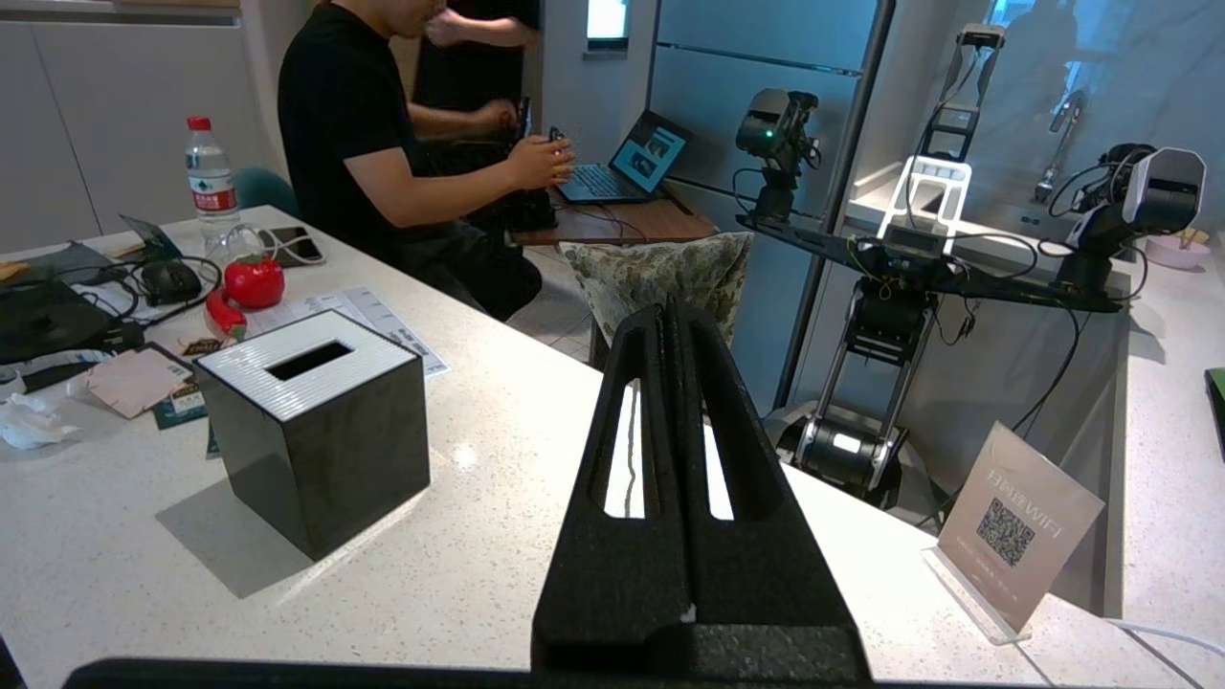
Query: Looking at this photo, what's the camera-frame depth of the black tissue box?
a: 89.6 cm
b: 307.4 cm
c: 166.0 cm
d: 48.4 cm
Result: d
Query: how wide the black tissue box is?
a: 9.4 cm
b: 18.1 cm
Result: b
